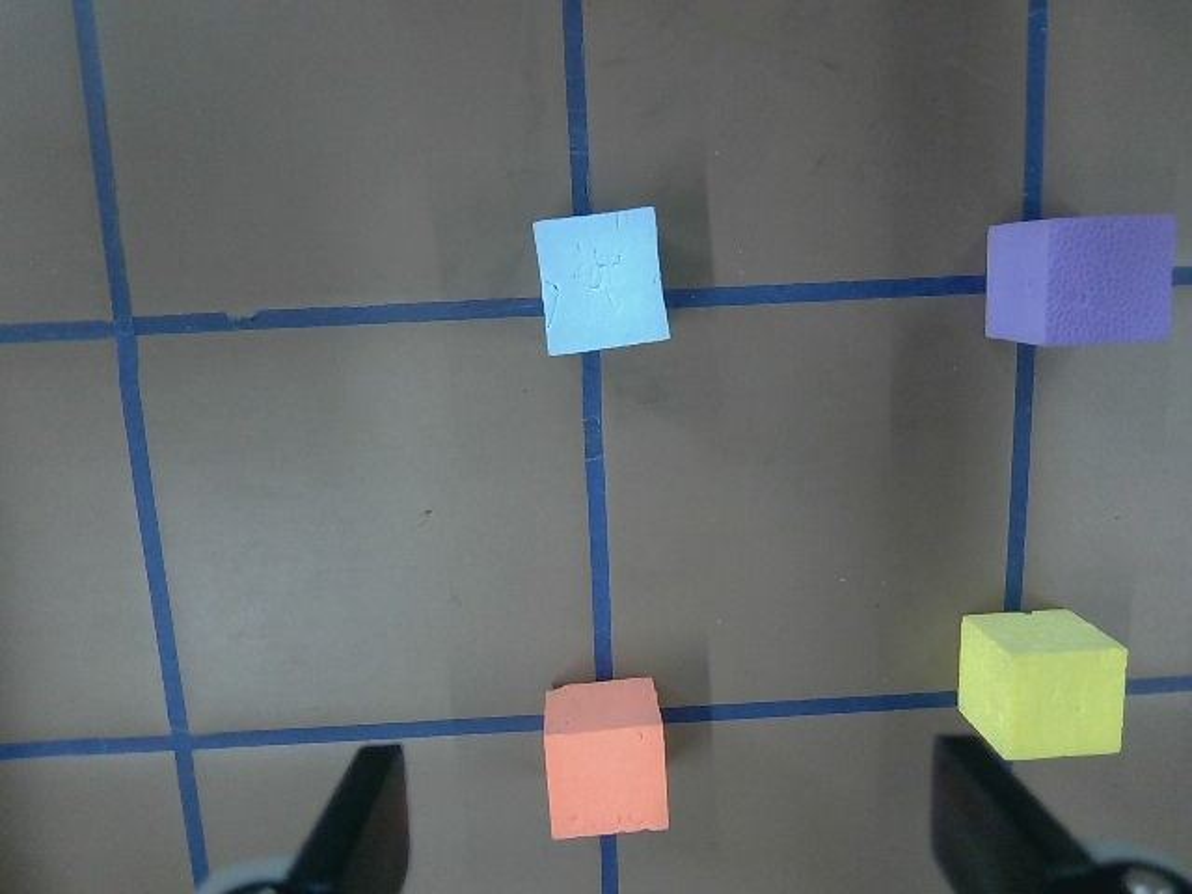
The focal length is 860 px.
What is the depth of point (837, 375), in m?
0.472
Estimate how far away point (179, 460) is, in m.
0.468
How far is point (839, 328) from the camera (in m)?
0.467
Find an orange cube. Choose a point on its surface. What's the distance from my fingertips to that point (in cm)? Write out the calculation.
Where the fingertips would meet: pixel (665, 765), depth ≈ 16.0 cm
Orange cube: pixel (606, 755), depth ≈ 44.4 cm
Forward = object depth - fingertip depth = 44.4 - 16.0 = 28.4 cm
Right of the fingertips ≈ -1.1 cm
Down from the fingertips ≈ 10.2 cm
Straight-line distance = √(forward² + right² + down²) = √(28.4² + (-1.1)² + 10.2²) = 30.2 cm
